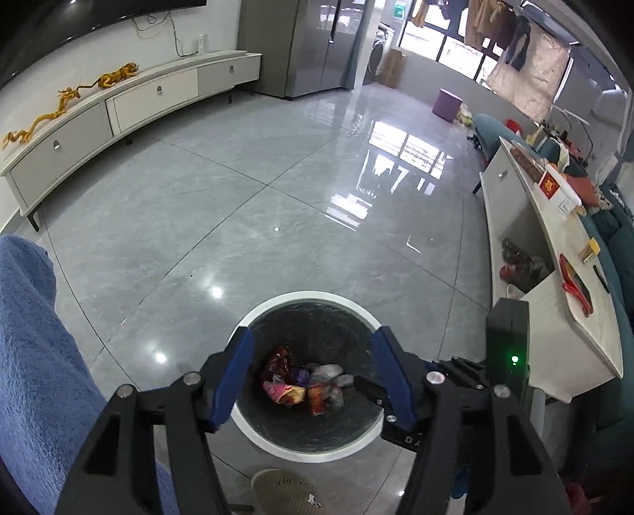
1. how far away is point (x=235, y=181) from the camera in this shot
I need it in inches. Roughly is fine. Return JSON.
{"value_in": 36}
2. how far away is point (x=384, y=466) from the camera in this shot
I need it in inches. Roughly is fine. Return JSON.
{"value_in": 17}
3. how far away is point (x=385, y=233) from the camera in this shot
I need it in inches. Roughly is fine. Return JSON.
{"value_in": 34}
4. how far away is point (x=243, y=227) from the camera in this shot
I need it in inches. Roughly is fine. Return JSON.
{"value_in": 30}
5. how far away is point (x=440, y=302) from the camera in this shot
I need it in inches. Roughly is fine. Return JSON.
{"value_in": 29}
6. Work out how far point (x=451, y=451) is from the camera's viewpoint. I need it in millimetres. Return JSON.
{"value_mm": 43}
